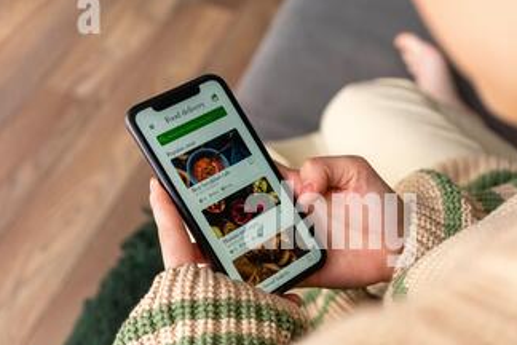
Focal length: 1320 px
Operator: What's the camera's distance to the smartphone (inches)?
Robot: 29.9 in
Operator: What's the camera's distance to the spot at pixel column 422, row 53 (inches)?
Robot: 40.1 in
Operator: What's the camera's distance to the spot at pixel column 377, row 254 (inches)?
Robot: 30.2 in
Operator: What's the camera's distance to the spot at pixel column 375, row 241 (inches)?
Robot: 30.1 in
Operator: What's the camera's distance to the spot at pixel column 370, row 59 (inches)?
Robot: 39.8 in
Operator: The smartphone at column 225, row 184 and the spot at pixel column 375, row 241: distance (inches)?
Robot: 3.7 in
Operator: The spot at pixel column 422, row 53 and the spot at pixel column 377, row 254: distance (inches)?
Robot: 11.7 in
